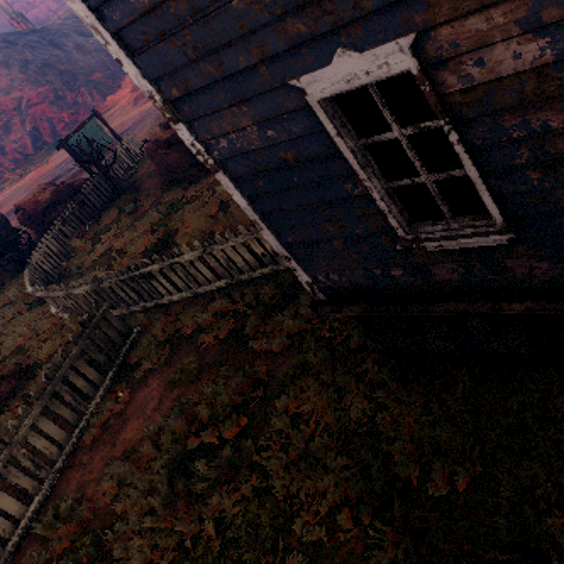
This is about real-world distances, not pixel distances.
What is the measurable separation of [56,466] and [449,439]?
5.99 meters

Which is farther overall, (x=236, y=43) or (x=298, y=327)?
(x=298, y=327)

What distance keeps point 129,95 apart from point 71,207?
24835mm

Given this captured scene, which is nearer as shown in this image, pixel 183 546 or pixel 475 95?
pixel 475 95

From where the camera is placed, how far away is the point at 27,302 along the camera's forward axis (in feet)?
52.7

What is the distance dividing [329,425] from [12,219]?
2640 cm

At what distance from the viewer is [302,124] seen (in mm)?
3976

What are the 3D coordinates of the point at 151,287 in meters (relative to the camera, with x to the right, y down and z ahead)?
(-2.29, -0.02, 10.74)

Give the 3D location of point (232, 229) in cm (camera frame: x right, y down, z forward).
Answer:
(-97, -118, 1179)

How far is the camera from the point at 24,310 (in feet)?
51.8

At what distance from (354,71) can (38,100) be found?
4777 cm

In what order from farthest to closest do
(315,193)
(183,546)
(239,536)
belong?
(183,546), (239,536), (315,193)

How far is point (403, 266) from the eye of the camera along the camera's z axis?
470 centimetres

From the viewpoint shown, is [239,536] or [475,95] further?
[239,536]

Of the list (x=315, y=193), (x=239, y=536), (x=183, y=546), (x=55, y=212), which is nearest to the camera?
(x=315, y=193)

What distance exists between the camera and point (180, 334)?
9892mm

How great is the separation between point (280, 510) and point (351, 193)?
10.8ft

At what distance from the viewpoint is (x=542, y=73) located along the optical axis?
266 centimetres

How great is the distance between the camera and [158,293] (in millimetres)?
10830

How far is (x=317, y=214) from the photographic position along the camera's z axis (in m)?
4.76

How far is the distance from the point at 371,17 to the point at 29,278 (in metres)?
13.2

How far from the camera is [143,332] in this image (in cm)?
1045

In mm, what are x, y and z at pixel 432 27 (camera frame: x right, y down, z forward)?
(851, -1451, 2810)
